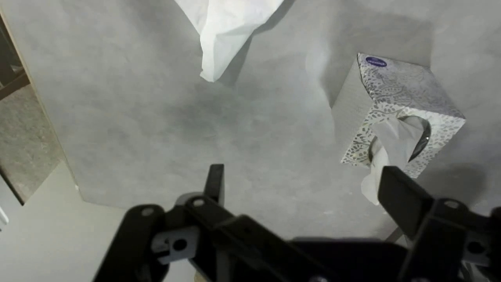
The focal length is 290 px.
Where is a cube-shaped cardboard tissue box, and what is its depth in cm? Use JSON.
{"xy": [392, 88], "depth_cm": 36.9}
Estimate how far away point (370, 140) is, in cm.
37.8
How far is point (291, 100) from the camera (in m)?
0.515
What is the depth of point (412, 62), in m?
0.439
